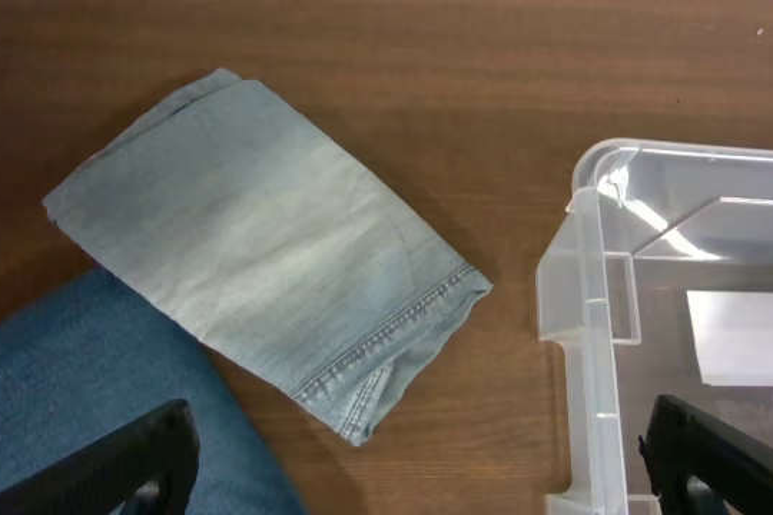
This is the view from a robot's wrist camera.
> How far away from the fingertips is the light garment at pixel <222, 206> (cm)? Answer in JSON.
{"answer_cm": 25.6}
> How far away from the fingertips is the blue garment at pixel <89, 358> (cm)? Answer in JSON.
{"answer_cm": 26.2}
